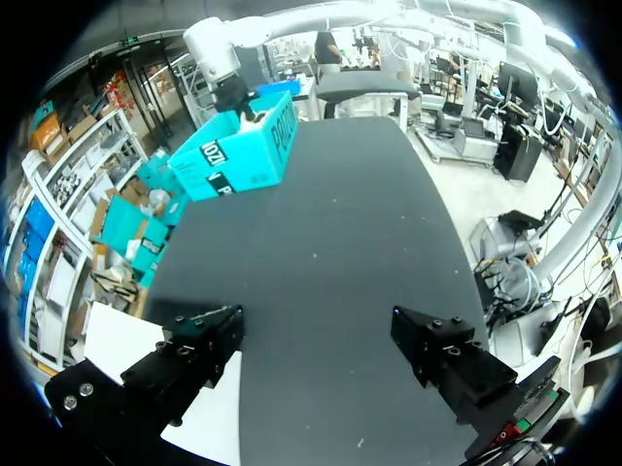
Query: Estimate how far from the lens the surface at (429, 189) is. Answer in centimetres.
Result: The surface at (429, 189) appears at a camera distance of 40.6cm.
Query: Estimate how far from the lens the surface at (466, 150) is. Answer in centimetres.
Result: The surface at (466, 150) appears at a camera distance of 139.9cm.
Query: Estimate how far from the lens the surface at (255, 156) is. Answer in centimetres.
Result: The surface at (255, 156) appears at a camera distance of 42.3cm.
Query: Estimate how far from the lens the surface at (292, 293) is. Answer in centimetres.
Result: The surface at (292, 293) appears at a camera distance of 31.9cm.
Query: Estimate how far from the lens the surface at (227, 271) is. Answer in centimetres.
Result: The surface at (227, 271) appears at a camera distance of 36.4cm.
Query: Estimate how far from the lens the surface at (433, 161) is. Answer in centimetres.
Result: The surface at (433, 161) appears at a camera distance of 158.6cm.
